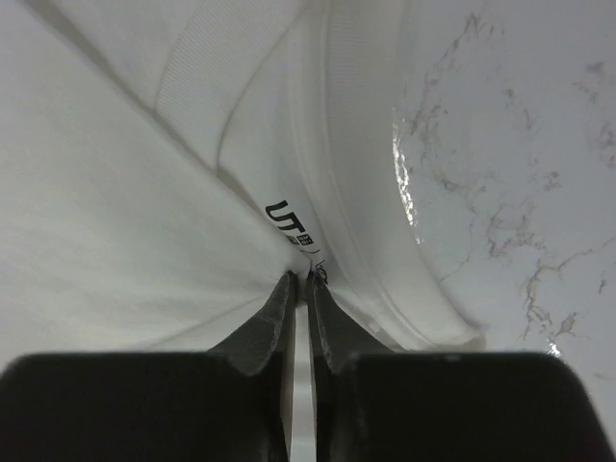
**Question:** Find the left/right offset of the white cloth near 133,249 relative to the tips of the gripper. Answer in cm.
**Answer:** left by 6.8

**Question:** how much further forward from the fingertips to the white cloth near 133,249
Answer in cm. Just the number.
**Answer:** 1.2

